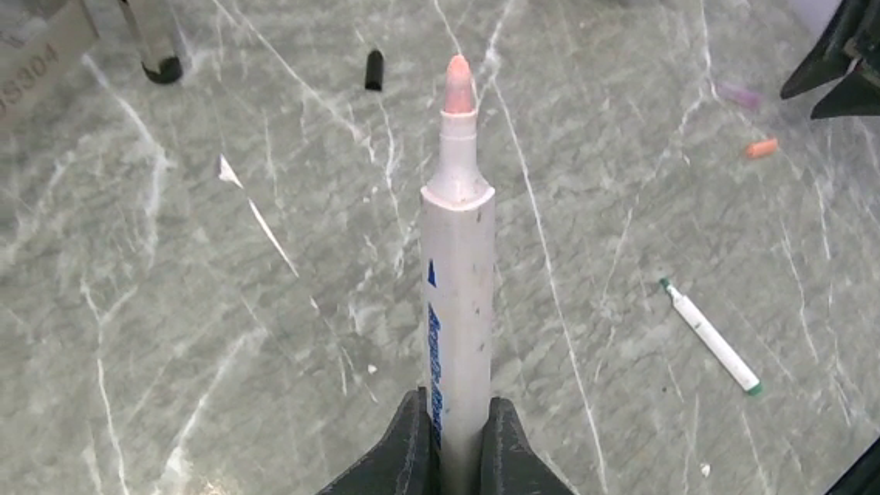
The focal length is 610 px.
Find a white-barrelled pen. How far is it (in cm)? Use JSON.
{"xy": [688, 311], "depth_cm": 46.1}
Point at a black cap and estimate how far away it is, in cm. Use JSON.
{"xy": [376, 62], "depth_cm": 45.0}
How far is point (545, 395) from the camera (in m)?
0.412
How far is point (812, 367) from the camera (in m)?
0.489
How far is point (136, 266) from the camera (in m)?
0.360
